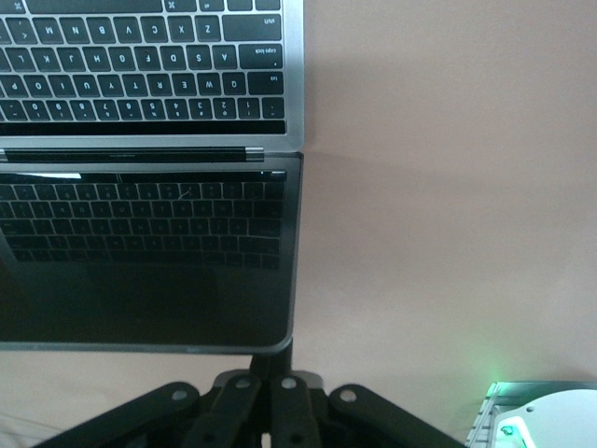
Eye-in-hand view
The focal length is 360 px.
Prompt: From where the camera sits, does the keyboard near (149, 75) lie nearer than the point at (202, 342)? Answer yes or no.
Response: No.

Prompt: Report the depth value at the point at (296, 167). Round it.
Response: About 28 cm.

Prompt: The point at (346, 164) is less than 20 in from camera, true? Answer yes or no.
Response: Yes.

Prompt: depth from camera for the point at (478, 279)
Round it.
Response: 38 cm from the camera.

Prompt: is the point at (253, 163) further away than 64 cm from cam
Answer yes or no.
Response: No.

